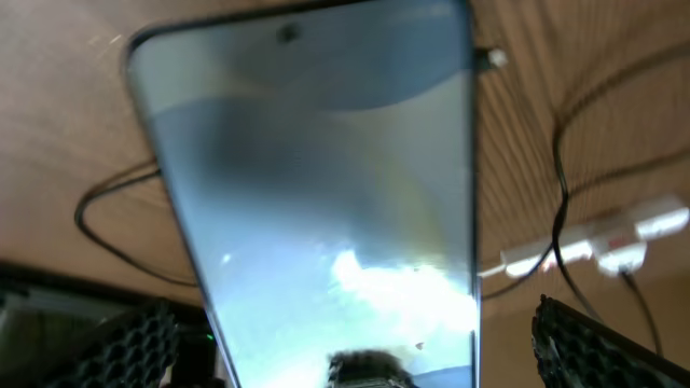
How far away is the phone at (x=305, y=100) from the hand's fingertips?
roughly 58 millimetres
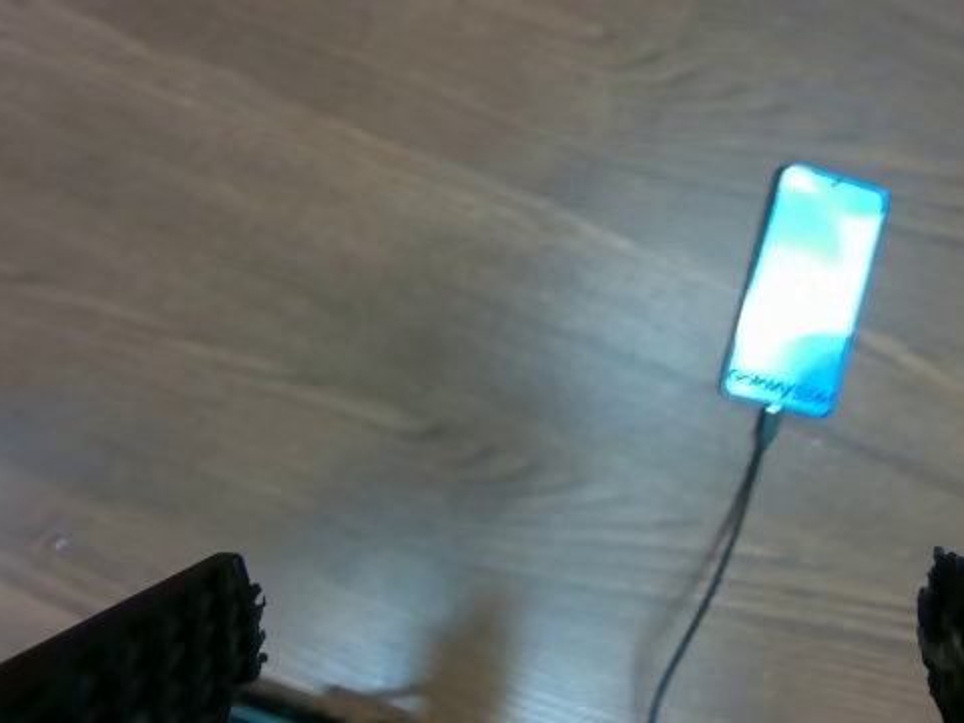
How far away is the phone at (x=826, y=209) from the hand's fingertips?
roughly 394 millimetres
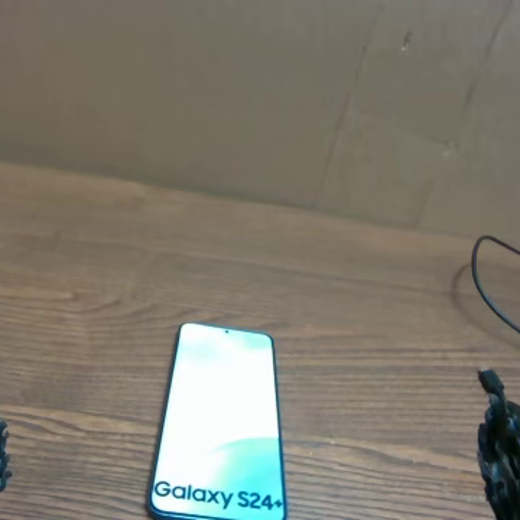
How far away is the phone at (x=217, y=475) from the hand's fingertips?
roughly 187 millimetres
